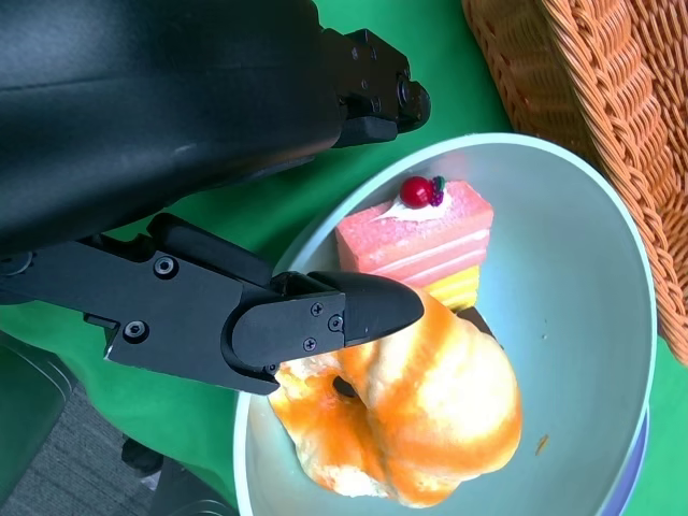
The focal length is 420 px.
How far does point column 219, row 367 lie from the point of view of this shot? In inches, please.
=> 4.2 in
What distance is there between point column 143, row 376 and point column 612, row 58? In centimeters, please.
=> 34.2 cm
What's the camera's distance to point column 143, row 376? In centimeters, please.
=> 19.0 cm
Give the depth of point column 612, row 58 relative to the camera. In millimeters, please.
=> 281 mm
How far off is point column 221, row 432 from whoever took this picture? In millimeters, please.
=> 205 mm
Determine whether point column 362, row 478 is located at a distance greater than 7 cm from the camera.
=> yes
